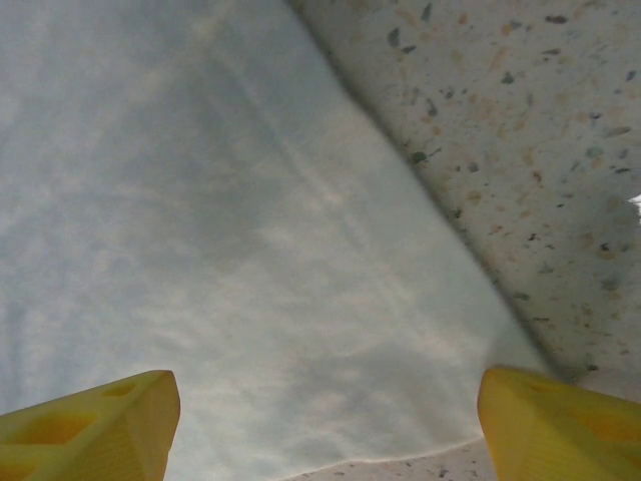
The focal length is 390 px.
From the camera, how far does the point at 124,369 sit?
154 mm

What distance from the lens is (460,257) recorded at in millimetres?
90

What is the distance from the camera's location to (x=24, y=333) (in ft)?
0.555

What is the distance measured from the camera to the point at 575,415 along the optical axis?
70mm

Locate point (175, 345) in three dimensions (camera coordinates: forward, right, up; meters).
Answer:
(0.137, -0.051, -0.035)

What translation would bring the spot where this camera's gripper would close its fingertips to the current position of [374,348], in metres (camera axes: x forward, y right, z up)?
(0.016, 0.013, 0.006)

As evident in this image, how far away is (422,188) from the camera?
87 mm

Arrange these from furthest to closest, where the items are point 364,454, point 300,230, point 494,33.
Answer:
point 364,454 → point 300,230 → point 494,33

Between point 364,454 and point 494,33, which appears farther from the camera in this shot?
point 364,454

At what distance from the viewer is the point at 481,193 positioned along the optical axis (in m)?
0.083

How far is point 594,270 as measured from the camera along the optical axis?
0.266 ft

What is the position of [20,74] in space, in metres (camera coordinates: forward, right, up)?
(0.112, -0.087, 0.049)

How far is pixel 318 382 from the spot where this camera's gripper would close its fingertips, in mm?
29

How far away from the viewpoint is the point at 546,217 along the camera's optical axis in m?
0.080

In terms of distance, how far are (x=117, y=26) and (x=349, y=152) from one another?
6.6 cm

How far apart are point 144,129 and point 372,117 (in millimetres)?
63

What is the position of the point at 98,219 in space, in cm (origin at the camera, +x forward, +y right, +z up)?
(12.5, -7.2, 0.8)

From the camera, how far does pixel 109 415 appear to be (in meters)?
0.070

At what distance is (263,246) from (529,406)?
0.071 m

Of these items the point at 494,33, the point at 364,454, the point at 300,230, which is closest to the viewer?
the point at 494,33

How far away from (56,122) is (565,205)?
136 mm

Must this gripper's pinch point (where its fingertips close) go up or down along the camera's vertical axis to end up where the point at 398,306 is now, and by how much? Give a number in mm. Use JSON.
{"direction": "up", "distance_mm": 19}

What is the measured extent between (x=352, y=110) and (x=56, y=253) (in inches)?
4.70

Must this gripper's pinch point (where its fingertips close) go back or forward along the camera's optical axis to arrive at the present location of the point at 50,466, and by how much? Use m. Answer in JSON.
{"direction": "back", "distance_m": 0.037}

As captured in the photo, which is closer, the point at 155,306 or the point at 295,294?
the point at 295,294

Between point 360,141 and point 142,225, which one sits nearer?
point 360,141

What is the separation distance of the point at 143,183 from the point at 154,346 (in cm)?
6.2
